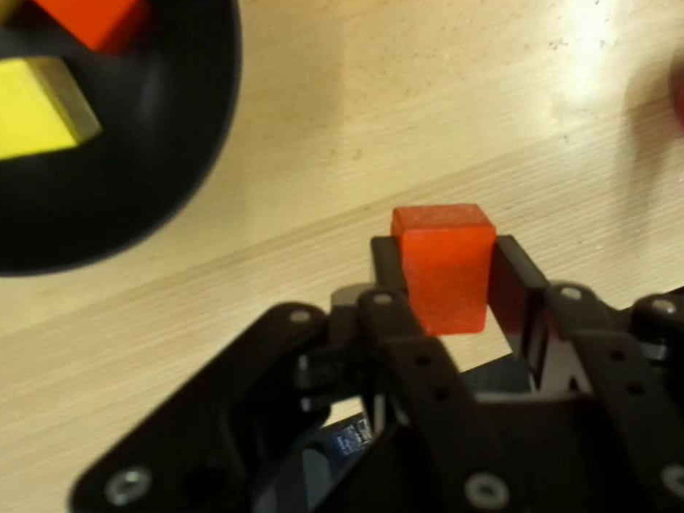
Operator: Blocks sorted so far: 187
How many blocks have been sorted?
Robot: 187 blocks
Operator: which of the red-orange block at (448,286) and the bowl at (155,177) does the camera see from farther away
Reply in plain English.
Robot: The bowl, it's more distant.
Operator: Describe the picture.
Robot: A black gripper holds a red-orange block above a light wooden surface, with a black dish holding a yellow block and another red-orange block nearby.
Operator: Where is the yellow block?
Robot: The yellow block is in the black round dish.
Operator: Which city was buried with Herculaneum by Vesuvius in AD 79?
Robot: Pompeii
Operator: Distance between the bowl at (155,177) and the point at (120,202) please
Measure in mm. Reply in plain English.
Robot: The distance is about 19 mm.
